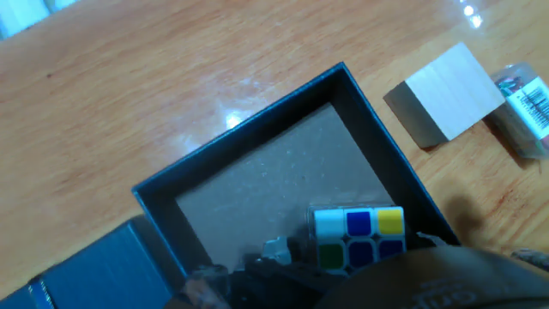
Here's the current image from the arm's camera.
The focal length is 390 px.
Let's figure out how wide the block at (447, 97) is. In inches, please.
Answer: 2.4
